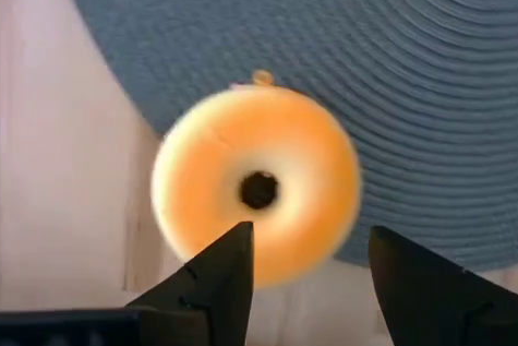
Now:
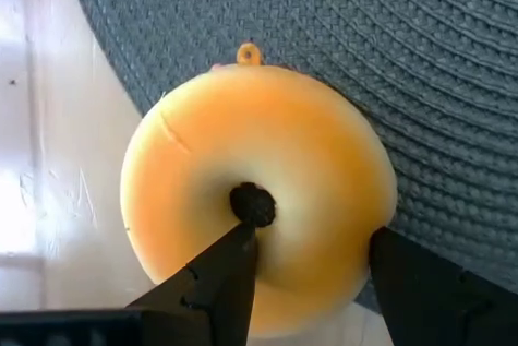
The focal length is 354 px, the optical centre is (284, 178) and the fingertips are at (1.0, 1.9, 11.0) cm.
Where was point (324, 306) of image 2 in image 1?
[312, 265]
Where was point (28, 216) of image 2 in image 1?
out of view
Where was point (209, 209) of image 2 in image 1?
[233, 191]
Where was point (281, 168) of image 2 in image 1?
[297, 163]
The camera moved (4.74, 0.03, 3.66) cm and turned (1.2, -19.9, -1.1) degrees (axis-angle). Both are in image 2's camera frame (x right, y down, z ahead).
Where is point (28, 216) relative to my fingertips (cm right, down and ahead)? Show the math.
Match in image 1: out of view, so can't triangulate
Estimated depth ≈ 15.8 cm
Right of the camera ≈ -11.6 cm
Down from the camera ≈ 1.7 cm
Offset = (right, down, depth) − fingertips = (-11.6, 1.7, 15.8) − (1.0, 1.9, 11.0) = (-12.6, -0.2, 4.8) cm
Would closing now pinch that exact spot? no
